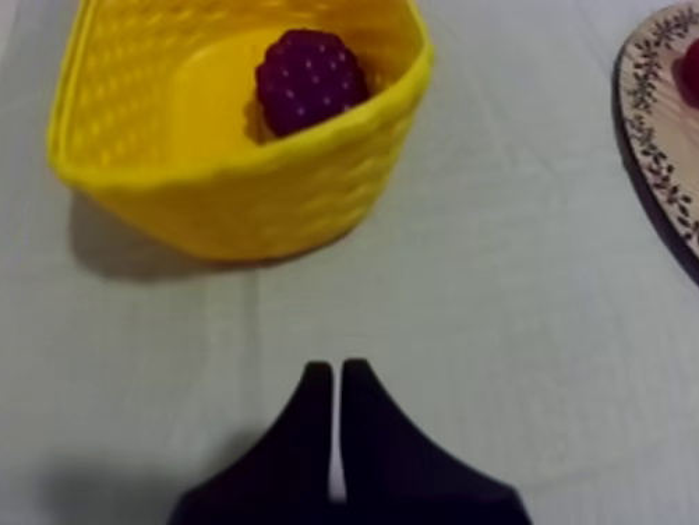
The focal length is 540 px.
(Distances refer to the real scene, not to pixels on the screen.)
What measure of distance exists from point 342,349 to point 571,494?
14.8 centimetres

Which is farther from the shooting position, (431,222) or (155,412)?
(431,222)

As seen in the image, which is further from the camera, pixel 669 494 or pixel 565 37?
pixel 565 37

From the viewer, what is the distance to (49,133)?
0.241 meters

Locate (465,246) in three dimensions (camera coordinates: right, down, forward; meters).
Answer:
(0.068, -0.009, 0.311)

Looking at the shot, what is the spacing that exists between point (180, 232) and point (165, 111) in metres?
0.147

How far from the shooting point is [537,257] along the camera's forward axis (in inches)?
11.91

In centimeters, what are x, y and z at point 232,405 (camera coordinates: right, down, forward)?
(-6.4, 7.9, 28.5)

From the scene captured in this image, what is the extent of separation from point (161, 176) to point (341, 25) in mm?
217

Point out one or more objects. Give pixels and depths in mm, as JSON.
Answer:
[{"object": "yellow woven basket", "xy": [230, 196], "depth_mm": 234}]

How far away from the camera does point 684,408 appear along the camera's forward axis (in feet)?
0.829

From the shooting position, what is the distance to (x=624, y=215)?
307 millimetres

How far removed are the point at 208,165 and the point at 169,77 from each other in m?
0.208

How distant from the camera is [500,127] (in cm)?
34.4

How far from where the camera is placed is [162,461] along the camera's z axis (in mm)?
275

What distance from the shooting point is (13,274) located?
13.41 inches

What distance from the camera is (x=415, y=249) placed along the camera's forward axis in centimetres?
31.4

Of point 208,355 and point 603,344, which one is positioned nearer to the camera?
point 603,344
